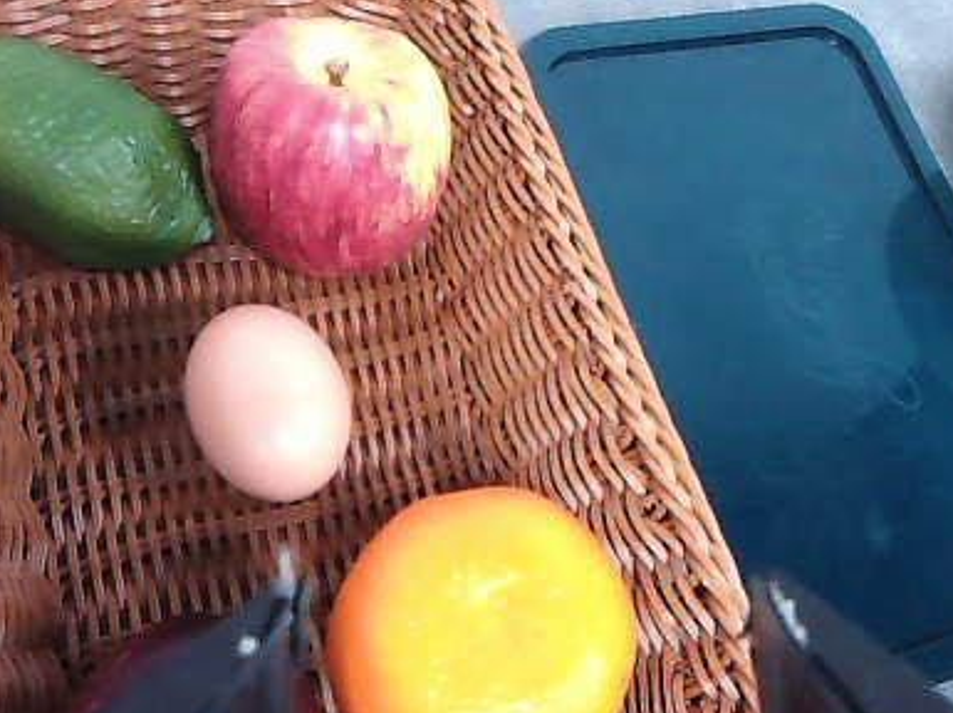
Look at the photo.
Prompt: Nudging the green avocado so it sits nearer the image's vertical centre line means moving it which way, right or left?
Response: right

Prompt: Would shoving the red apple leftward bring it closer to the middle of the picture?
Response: no

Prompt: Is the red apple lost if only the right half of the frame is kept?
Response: yes

